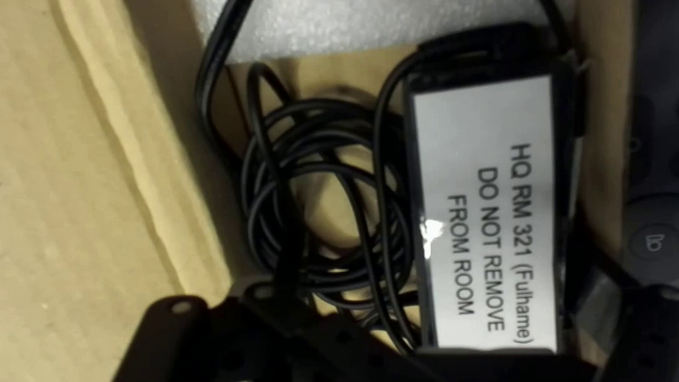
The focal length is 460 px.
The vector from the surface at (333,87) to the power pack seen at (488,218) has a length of 7cm.
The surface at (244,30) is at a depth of 15cm.
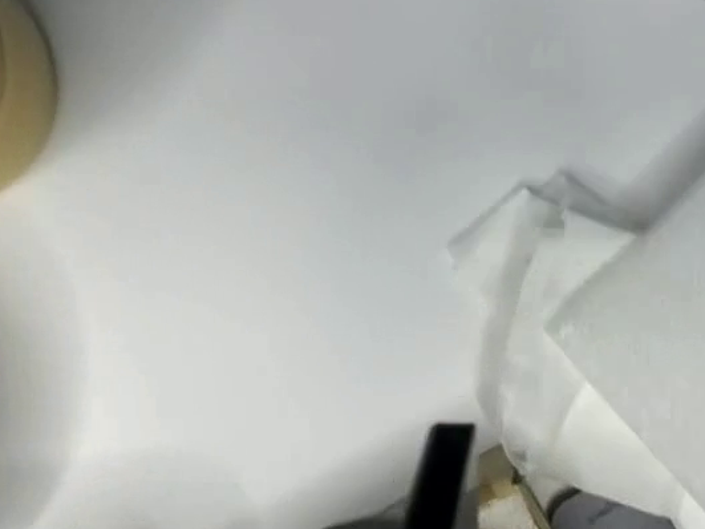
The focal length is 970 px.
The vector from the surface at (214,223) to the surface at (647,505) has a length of 21cm.
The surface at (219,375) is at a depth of 40cm.
